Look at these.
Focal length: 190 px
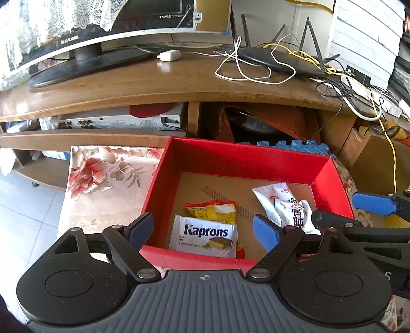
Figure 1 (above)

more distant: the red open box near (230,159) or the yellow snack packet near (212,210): the red open box
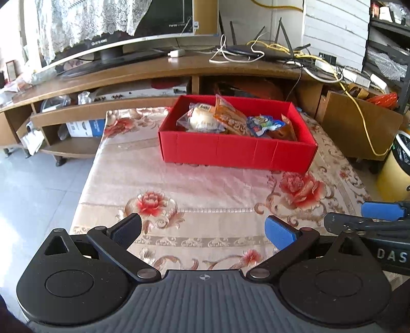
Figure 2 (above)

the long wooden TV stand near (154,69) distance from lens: 44 centimeters
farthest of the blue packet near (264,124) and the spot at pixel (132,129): the spot at pixel (132,129)
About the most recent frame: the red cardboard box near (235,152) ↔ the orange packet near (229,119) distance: 6 centimeters
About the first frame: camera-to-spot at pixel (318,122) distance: 53 centimeters
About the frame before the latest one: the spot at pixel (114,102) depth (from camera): 28 centimeters
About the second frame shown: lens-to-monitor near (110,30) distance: 51 centimeters
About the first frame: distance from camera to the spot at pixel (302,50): 52 centimeters
